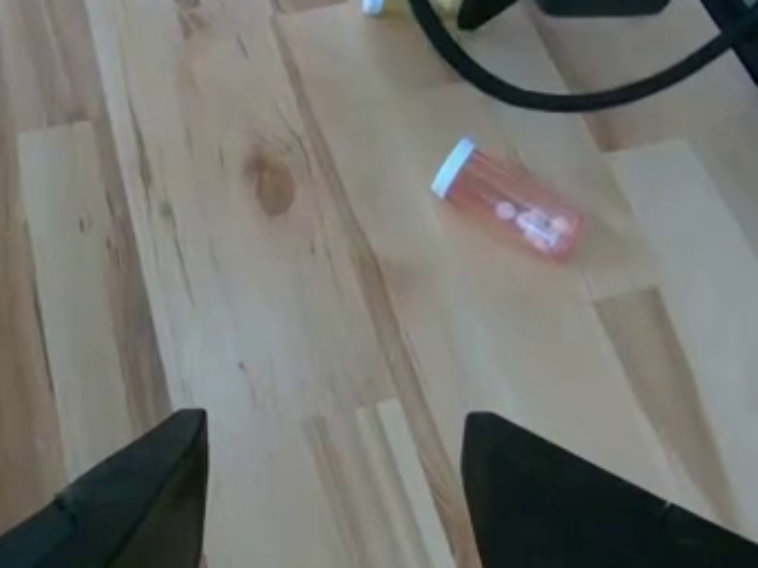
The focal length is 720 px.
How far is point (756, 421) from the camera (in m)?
0.29
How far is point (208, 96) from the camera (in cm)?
34.4
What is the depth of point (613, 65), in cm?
35.8
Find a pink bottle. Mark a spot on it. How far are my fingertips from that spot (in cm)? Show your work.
Where the fingertips would meet: at (349, 447), depth ≈ 11.0 cm
Pink bottle: at (487, 184), depth ≈ 31.5 cm
Ahead = object depth - fingertip depth = 31.5 - 11.0 = 20.5 cm
Right of the fingertips ≈ 8.0 cm
Down from the fingertips ≈ -7.9 cm
Total distance = √(ahead² + right² + down²) = √(20.5² + 8.0² + (-7.9)²) = 23.4 cm
